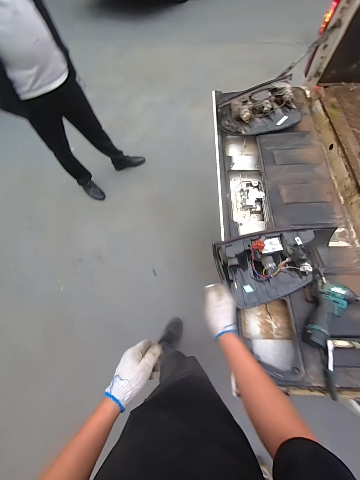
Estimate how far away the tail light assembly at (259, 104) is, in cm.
99.1
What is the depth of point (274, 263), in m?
0.627
